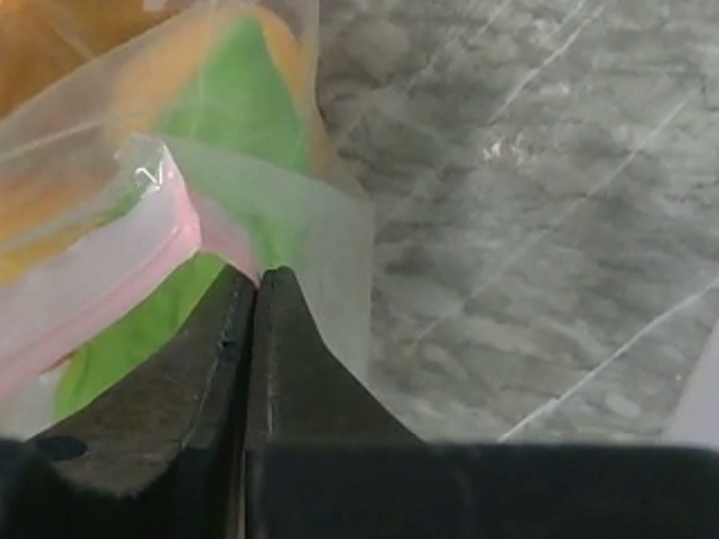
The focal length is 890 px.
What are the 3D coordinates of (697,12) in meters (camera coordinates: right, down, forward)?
(0.085, -0.065, 0.223)

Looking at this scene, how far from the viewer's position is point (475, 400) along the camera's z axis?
29.2 centimetres

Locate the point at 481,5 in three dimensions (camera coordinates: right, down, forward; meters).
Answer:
(0.034, -0.074, 0.244)

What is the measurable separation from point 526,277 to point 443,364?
43mm

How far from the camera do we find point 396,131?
26.9cm

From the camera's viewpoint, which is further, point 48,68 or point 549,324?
point 549,324

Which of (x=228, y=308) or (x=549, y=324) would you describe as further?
(x=549, y=324)

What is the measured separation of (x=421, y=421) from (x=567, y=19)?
14.0cm

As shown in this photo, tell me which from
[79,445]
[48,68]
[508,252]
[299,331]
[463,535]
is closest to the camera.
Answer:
[463,535]

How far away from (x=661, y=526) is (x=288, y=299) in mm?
92

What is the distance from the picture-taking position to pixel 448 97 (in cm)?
25.9

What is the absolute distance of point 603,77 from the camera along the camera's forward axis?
0.238 m

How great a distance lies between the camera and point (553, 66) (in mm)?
243

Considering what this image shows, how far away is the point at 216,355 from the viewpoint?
0.332ft

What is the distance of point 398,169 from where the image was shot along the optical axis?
0.897ft

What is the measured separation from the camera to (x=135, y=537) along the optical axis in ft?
0.157

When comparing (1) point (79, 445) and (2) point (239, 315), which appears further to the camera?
(2) point (239, 315)

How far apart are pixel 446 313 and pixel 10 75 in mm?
149

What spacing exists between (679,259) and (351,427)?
18.8 centimetres

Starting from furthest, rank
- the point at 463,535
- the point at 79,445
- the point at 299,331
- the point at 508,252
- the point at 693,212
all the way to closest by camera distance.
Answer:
the point at 508,252 > the point at 693,212 > the point at 299,331 > the point at 79,445 > the point at 463,535

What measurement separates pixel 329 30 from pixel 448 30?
38 millimetres

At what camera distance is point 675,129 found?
0.773ft

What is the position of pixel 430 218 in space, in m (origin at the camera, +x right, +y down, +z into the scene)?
(0.021, -0.016, 0.275)
